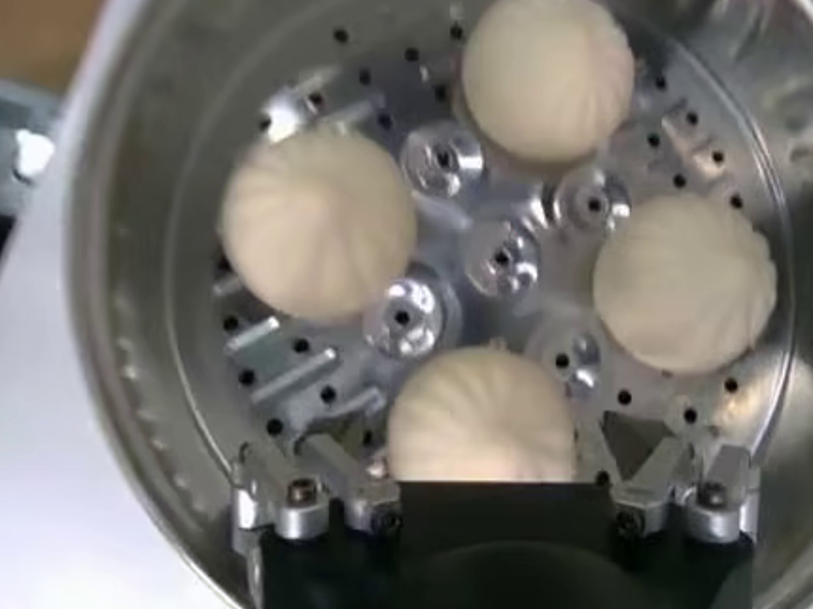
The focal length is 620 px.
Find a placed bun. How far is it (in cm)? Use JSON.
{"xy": [318, 201], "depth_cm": 22.8}
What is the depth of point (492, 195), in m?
0.28
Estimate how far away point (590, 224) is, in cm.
27.9
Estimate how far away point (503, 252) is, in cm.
27.4
